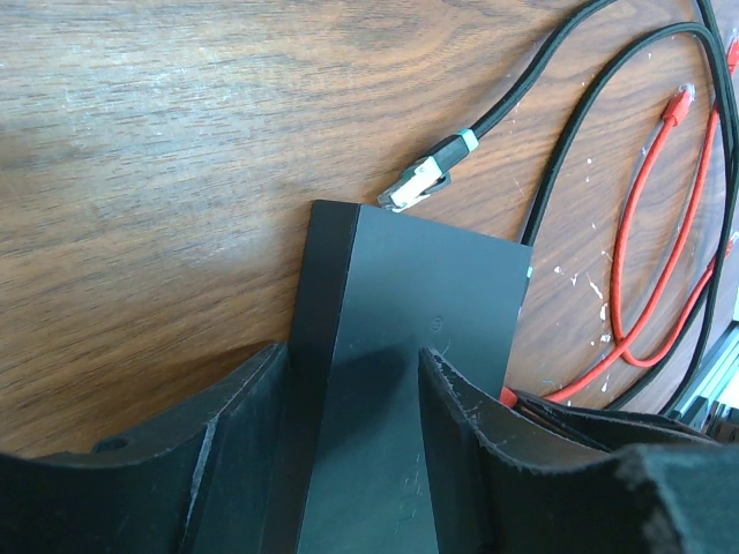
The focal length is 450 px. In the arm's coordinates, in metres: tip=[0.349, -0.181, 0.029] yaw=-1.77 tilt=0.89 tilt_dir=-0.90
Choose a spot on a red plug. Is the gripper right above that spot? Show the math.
Red plug: pixel (678, 106)
Going straight down, the gripper lands at: (352, 354)
Gap right in the image ≈ 0.306 m
Gap up in the image ≈ 0.115 m
Image right, in the arm's axes = (cos(yaw), sin(yaw)) = (cos(-1.77), sin(-1.77)) = (-0.198, -0.980)
Image up, in the arm's axes = (-sin(yaw), cos(yaw)) = (0.980, -0.198)
Move = gap right × image right + gap up × image up = 0.306 × (-0.198, -0.980) + 0.115 × (0.980, -0.198) = (0.052, -0.323) m
Goal = tip + move = (0.349, -0.181) + (0.052, -0.323) = (0.401, -0.504) m
Distance to move = √(0.052² + (-0.323)²) = 0.327 m
Lined up (within 0.02 m)? 0.327 ≥ 0.02, so no
